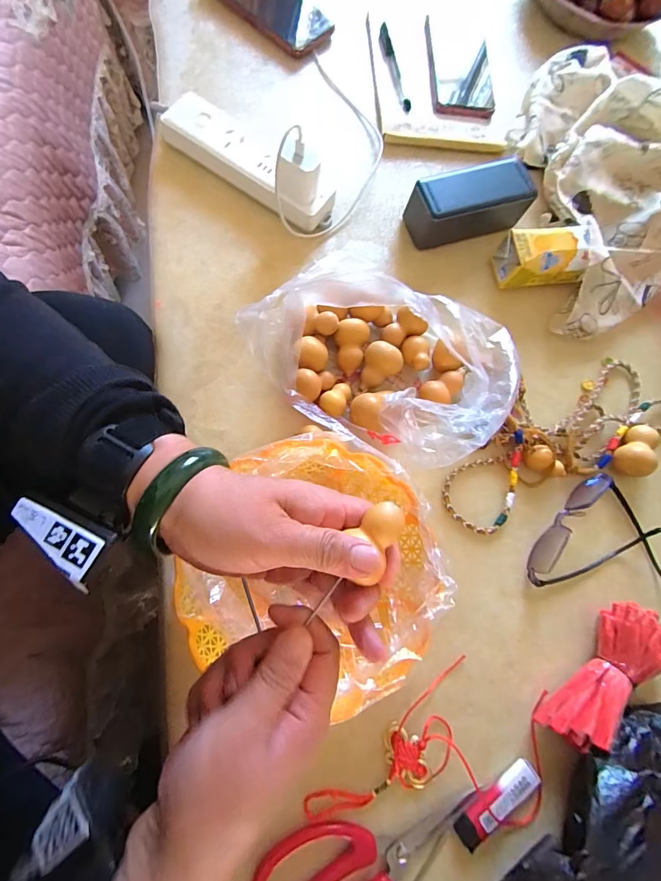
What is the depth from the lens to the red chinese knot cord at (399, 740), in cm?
33.7
